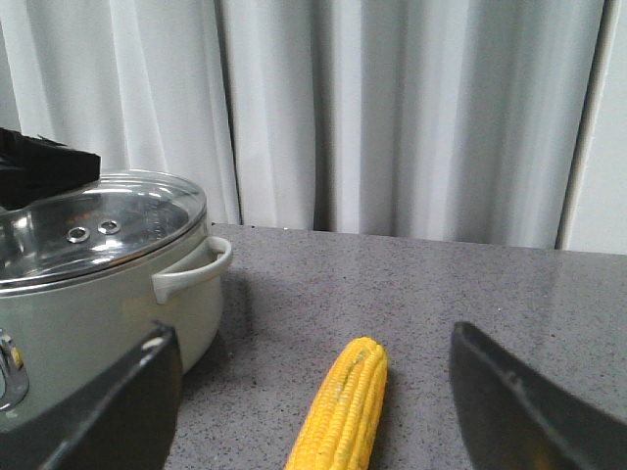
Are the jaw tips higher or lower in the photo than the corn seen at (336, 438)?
Higher.

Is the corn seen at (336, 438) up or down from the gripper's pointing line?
Down.

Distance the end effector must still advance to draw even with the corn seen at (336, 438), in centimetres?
13.7 cm.

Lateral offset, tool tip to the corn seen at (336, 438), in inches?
Right: 0.5 in.

